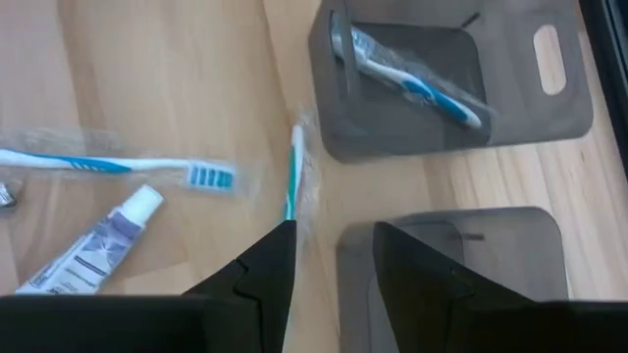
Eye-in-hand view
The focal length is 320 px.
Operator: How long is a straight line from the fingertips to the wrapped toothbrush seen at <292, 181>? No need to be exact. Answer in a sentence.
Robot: The gap from the gripper tips to the wrapped toothbrush seen at <292, 181> is around 5 inches.
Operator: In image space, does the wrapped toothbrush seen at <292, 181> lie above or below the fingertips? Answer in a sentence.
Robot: The wrapped toothbrush seen at <292, 181> appears above the fingertips in the picture.
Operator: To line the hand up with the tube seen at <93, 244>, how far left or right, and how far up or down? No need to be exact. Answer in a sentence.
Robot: Pointing the fingers straight at the tube seen at <93, 244> calls for a shift of 5 inches to the left and 2 inches down.
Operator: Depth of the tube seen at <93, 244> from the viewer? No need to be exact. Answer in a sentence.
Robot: The distance between the camera and the tube seen at <93, 244> comes out to 7 inches.
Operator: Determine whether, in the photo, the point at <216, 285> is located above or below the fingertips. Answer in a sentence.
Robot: In the photo, the point at <216, 285> is below the fingertips.
